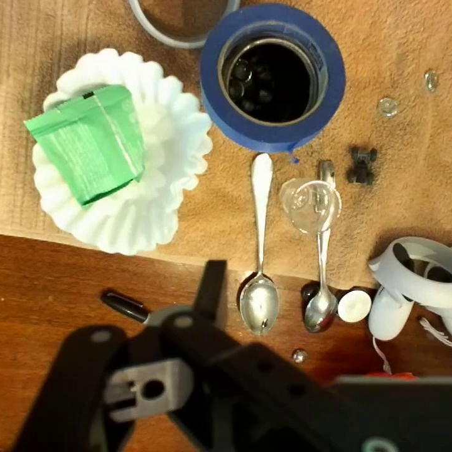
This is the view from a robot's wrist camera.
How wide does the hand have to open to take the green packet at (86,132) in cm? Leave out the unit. 7.6
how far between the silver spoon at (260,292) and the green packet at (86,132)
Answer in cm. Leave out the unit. 23.9
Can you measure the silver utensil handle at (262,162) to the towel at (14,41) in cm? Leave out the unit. 23.4
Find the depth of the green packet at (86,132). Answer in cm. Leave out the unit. 37.3
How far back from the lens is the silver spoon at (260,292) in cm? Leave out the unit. 49.9
